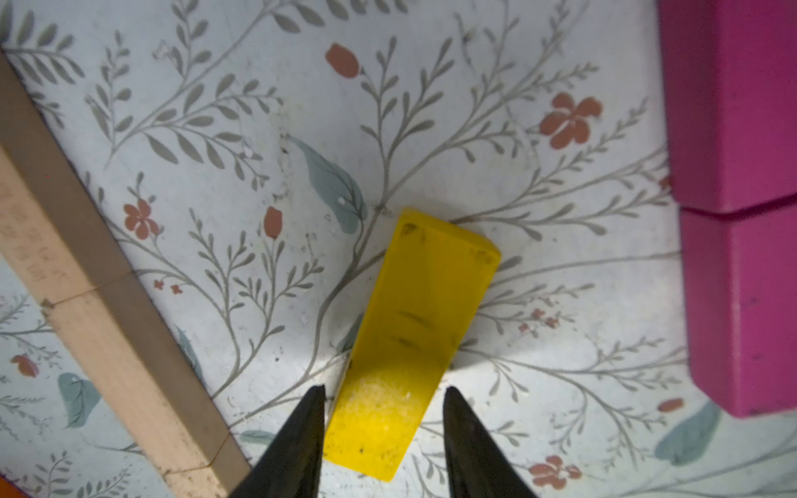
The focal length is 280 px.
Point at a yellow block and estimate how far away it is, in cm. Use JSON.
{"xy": [414, 328], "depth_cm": 8.6}
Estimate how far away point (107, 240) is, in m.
0.097
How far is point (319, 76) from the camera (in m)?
0.079
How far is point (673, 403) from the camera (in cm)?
10.0
